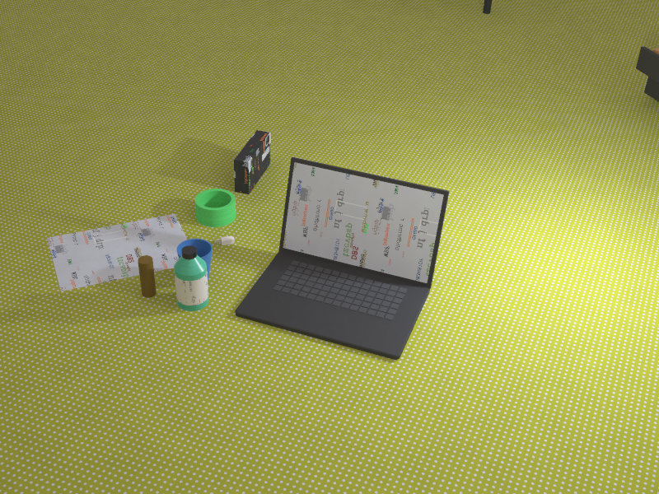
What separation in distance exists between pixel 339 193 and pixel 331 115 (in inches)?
28.02

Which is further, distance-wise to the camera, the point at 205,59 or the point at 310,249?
the point at 205,59

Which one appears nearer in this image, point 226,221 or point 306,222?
point 306,222

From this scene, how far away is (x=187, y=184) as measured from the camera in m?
2.18

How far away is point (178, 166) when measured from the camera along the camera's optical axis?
2.25m

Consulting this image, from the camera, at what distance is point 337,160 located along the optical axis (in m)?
2.30

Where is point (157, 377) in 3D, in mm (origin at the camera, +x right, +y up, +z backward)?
(-321, -244, -1615)

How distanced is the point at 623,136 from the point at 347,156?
0.81m

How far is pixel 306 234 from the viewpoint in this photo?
190.5 centimetres

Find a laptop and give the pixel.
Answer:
(351,258)

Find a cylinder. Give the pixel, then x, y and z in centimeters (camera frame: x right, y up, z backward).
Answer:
(147, 276), at (-37.5, -6.0, -177.3)

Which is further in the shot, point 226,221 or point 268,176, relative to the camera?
point 268,176

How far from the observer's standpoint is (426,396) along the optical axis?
1597 millimetres

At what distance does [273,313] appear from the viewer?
175.9 cm

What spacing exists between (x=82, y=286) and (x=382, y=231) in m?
0.65

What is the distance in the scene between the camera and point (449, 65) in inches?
111.73

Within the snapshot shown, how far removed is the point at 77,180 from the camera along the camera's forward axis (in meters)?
2.18

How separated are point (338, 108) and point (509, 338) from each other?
106.7 centimetres

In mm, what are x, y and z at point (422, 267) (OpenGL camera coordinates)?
(199, -45, -1837)
